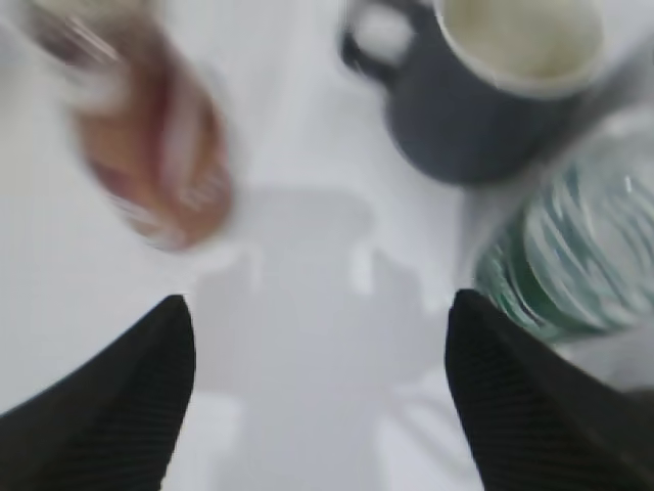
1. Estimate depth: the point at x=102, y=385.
~8.2 cm
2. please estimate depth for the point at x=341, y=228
~20.1 cm
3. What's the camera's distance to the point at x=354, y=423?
~18.3 cm
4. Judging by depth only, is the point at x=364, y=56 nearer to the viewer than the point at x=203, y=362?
no
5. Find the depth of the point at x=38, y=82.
~20.5 cm
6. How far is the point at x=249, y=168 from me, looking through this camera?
~20.4 cm
